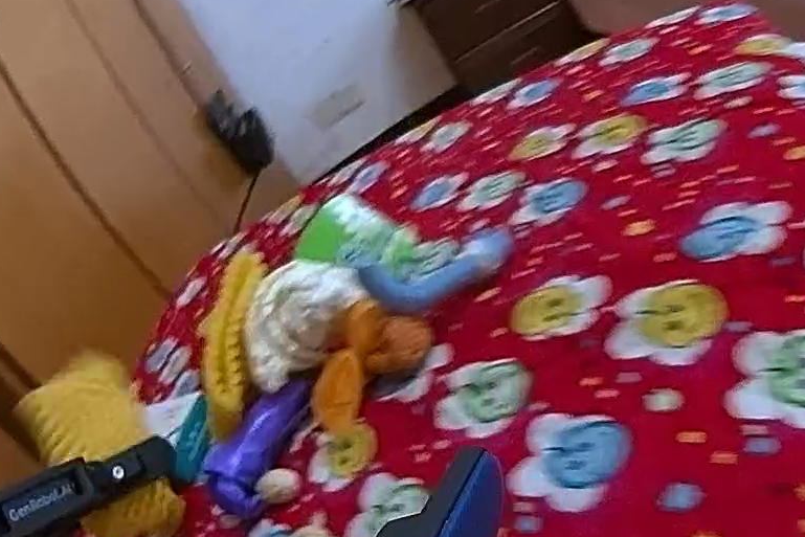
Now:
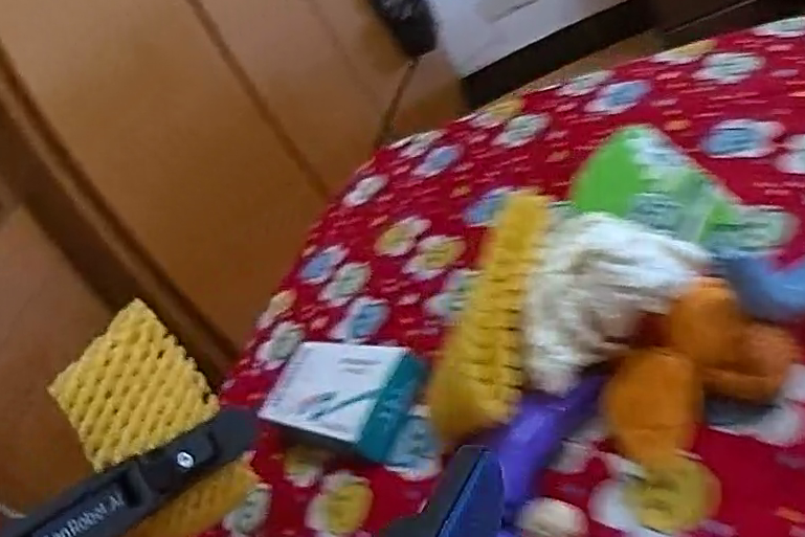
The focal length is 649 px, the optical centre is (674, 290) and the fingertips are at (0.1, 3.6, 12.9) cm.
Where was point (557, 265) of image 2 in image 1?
[266, 299]
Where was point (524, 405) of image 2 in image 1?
[255, 405]
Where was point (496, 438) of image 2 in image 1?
[239, 432]
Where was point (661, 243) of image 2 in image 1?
[334, 272]
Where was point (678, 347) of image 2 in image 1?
[352, 346]
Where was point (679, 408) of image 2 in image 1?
[351, 389]
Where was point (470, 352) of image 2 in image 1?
[210, 364]
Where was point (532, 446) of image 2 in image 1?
[260, 433]
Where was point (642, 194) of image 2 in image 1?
[345, 246]
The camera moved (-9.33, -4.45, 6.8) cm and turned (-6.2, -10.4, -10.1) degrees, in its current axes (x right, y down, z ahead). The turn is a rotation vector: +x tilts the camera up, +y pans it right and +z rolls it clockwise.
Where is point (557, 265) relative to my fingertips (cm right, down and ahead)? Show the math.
In image 1: (266, 299)
Lens distortion: too large to triangulate
Depth by eye ≈ 20.7 cm
Right of the camera = (x - centre x) · depth / focal length = (557 - 674) · 20.7 / 649 = -3.7 cm
Down from the camera = (y - centre y) · depth / focal length = (265 - 290) · 20.7 / 649 = -0.8 cm
Offset = (right, down, depth) - fingertips = (-3.7, -0.8, 20.7) - (0.1, 3.6, 12.9) = (-3.8, -4.4, 7.8) cm
Between the fingers? no
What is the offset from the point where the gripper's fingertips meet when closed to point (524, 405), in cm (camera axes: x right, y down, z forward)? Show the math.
In image 1: (255, 405)
Lens distortion: large, but it has little effect on this depth
With the camera's turn undone = (255, 405) rotated by (6.2, 10.4, 10.1) degrees = (402, 269)
Parallax in y = 269 - 405 = -136 px
Pixels from centre = 269 - 290 = -21 px
Depth = (focal length · move down - pixels from centre · move ahead) / parallax = (649 · (-4.45) - (-21) · 6.8) / (-136) = (-2888.05 - (-142.8)) / (-136) = -2745.25 / (-136) = 20.2 cm
Right of the camera ≈ -4.8 cm
Down from the camera ≈ 3.7 cm
Offset = (right, down, depth) - fingertips = (-4.8, 3.7, 20.2) - (0.1, 3.6, 12.9) = (-4.9, 0.1, 7.3) cm
Between the fingers? no
